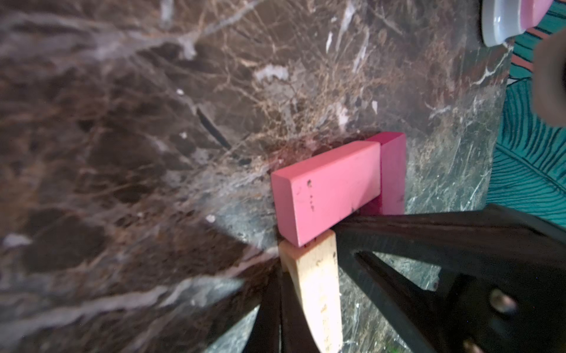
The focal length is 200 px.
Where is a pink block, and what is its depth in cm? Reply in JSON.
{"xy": [325, 186], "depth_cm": 8.5}
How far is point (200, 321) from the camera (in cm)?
7.9
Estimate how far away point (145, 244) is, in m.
0.063
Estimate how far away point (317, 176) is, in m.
0.081
